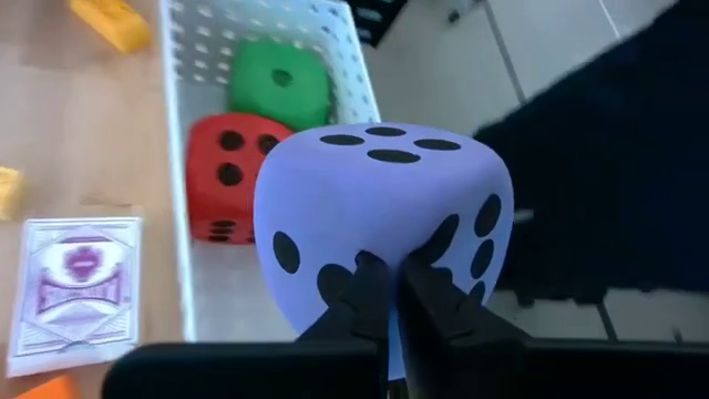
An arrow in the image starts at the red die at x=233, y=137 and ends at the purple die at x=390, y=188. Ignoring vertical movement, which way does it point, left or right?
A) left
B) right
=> B)
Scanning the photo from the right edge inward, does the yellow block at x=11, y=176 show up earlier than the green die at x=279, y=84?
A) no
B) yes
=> A)
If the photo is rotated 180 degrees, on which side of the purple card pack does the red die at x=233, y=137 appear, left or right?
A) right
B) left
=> B)
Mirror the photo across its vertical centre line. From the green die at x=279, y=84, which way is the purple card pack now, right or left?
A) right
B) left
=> A)
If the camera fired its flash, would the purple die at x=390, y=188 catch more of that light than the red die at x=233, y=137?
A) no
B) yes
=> B)
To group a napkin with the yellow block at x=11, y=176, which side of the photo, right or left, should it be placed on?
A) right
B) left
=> B)
